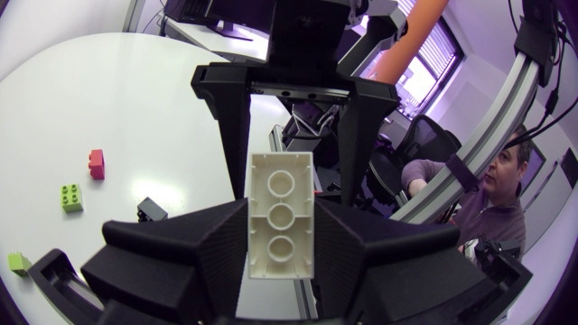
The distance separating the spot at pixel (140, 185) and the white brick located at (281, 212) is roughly 0.258 metres.
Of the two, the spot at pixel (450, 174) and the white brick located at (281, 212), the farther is the spot at pixel (450, 174).
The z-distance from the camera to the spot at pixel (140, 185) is 0.250 metres.
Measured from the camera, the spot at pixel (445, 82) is 2.713 metres away.
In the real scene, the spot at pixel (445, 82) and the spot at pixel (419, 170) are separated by 3.558 metres, point to point.
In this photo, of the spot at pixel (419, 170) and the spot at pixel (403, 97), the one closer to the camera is the spot at pixel (419, 170).
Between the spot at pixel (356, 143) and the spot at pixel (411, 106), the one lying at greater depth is the spot at pixel (411, 106).
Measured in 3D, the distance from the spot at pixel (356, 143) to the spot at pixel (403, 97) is 3.408 metres.
